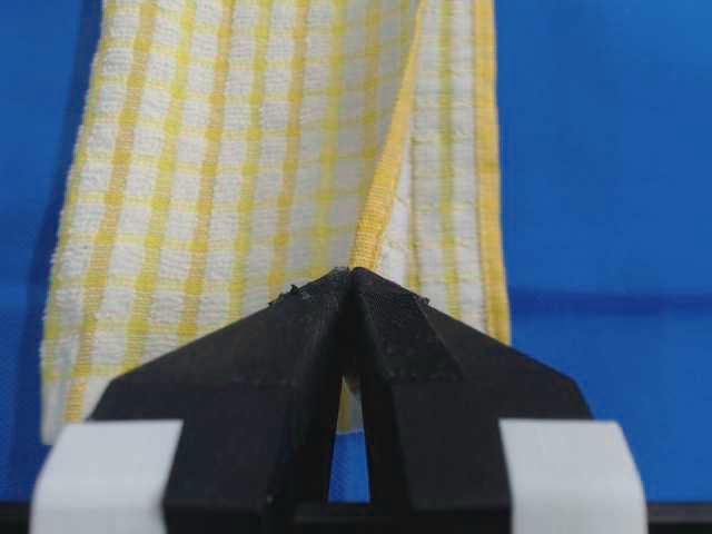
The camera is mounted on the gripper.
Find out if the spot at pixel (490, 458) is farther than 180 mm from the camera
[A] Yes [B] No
B
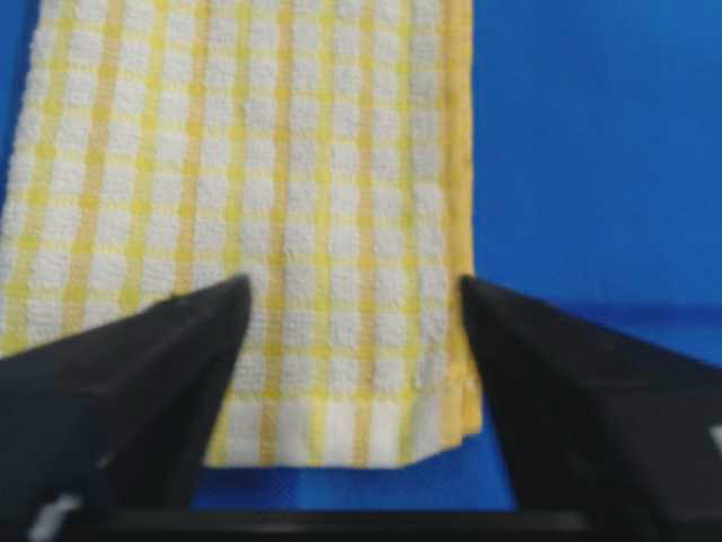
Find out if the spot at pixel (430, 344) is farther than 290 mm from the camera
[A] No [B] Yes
A
